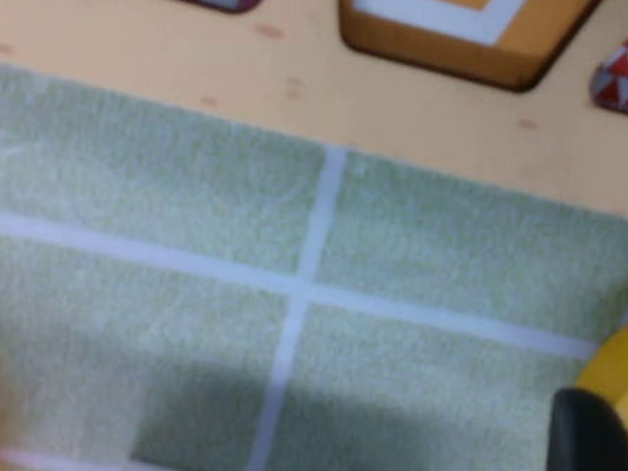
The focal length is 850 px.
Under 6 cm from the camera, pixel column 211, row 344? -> No
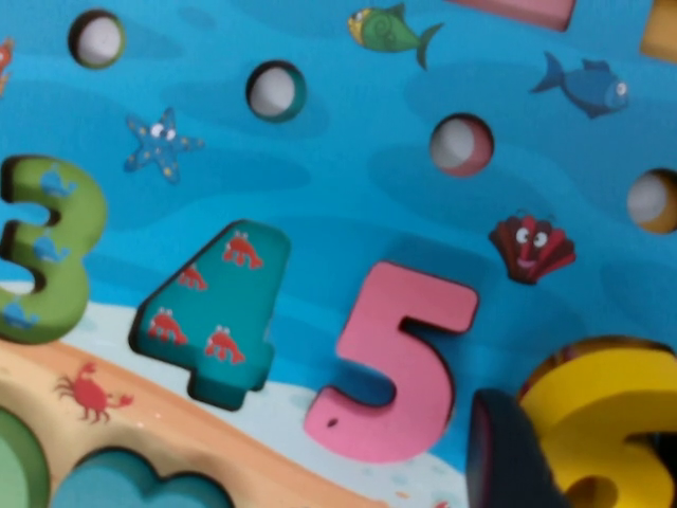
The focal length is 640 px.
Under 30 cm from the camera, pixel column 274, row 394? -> Yes
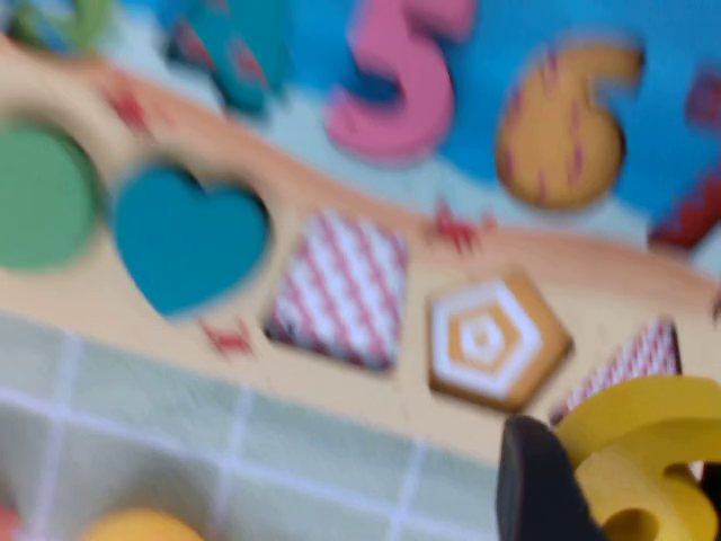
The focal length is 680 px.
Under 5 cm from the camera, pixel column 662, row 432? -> No
